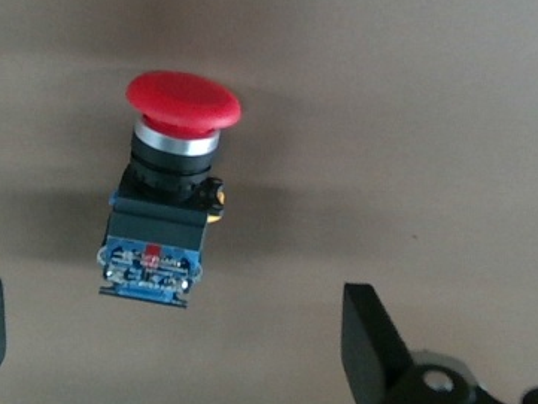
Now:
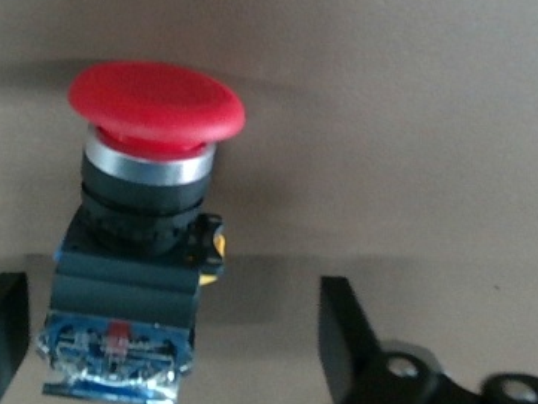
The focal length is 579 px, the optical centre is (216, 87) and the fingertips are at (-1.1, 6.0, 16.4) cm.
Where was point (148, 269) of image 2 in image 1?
[174, 210]
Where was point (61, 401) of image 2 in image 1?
[111, 299]
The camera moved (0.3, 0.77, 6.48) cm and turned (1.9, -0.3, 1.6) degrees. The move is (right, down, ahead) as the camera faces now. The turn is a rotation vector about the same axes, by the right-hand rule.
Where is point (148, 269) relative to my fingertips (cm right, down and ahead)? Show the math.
In image 1: (174, 210)
Lens distortion: small
Corrected for the turn = (174, 210) rotated by (-1.9, 0.3, -1.6) degrees = (180, 231)
Disparity in y = 231 − 269 = -38 px
Pixels from centre = 231 − 87 = 144 px
Depth = (focal length × move down − pixels from centre × move ahead) ÷ disparity = (579 × 0.77 − 144 × 6.48) ÷ (-38) = (445.83 − 933.12) ÷ (-38) = -487.29 ÷ (-38) = 12.8 cm
Right of the camera = (x − centre x) × depth ÷ focal length = (148 − 216) × 12.8 ÷ 579 = -1.5 cm
Down from the camera = (y − centre y) × depth ÷ focal length = (269 − 87) × 12.8 ÷ 579 = 4.0 cm
Offset = (right, down, depth) − fingertips = (-1.5, 4.0, 12.8) − (-1.1, 6.0, 16.4) = (-0.4, -2.0, -3.6) cm
Would closing now pinch that exact spot? no
